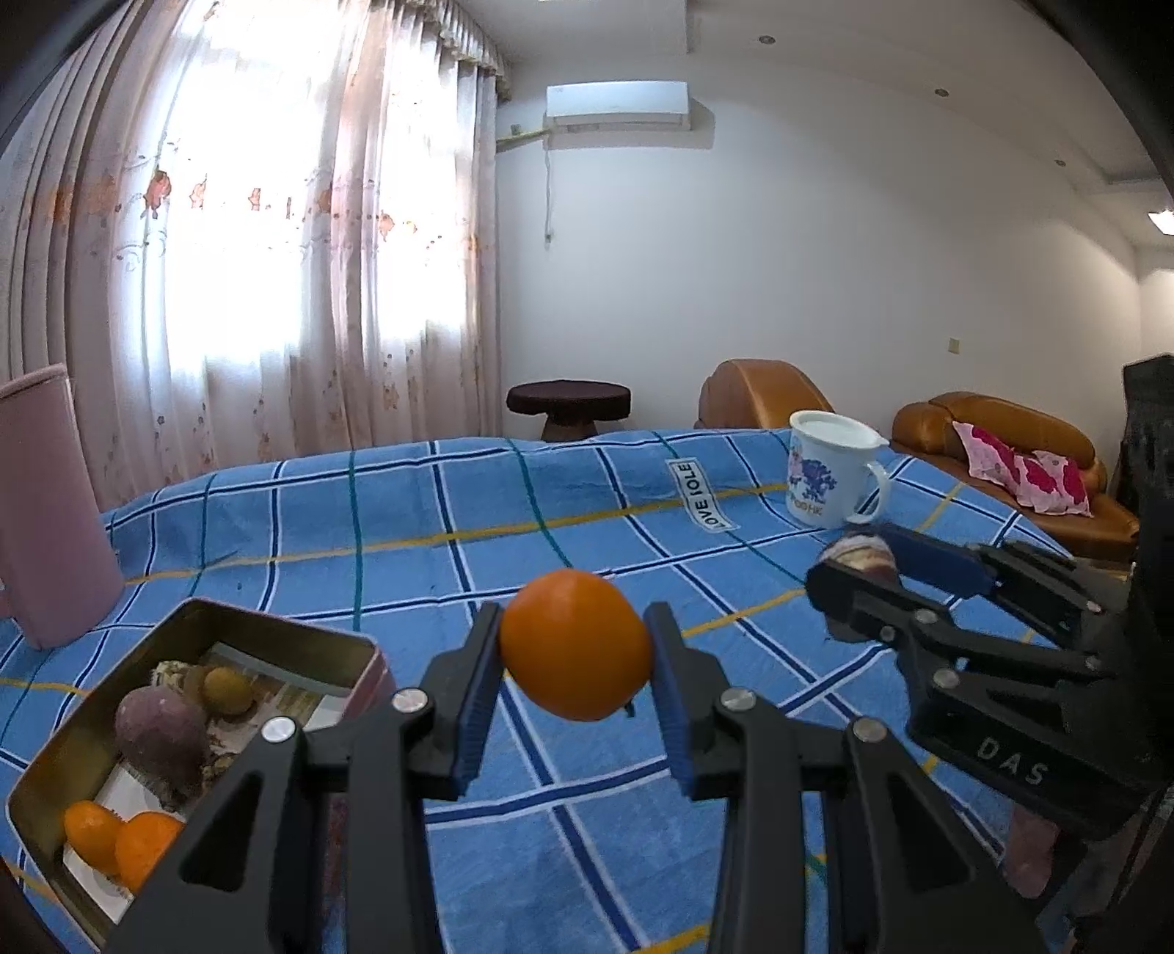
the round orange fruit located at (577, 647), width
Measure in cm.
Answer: approximately 3 cm
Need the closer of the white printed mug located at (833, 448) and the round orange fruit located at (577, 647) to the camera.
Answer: the round orange fruit
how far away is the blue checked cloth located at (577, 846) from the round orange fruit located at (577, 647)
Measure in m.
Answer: approximately 0.11 m
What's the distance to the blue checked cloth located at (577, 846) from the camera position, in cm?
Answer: approximately 14 cm
